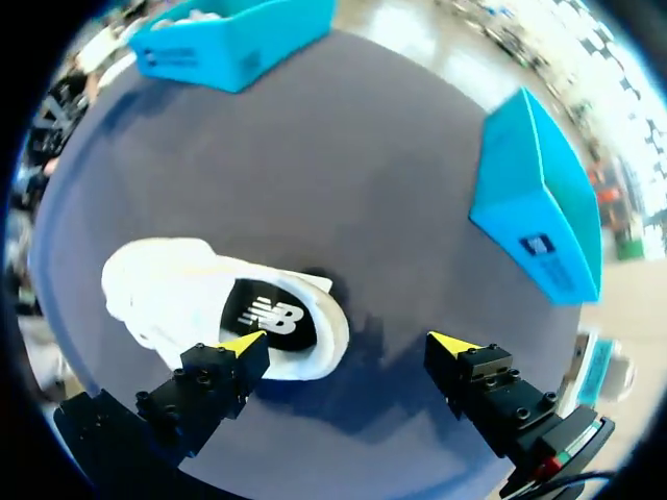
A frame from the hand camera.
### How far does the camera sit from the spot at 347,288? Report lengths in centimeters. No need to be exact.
24

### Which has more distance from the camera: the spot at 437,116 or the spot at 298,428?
spot at 437,116

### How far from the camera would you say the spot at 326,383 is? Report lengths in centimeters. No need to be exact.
23

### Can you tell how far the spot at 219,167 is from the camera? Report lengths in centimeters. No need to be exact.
23

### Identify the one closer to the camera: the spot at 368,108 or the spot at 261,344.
spot at 261,344

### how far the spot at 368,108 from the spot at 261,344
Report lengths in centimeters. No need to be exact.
34

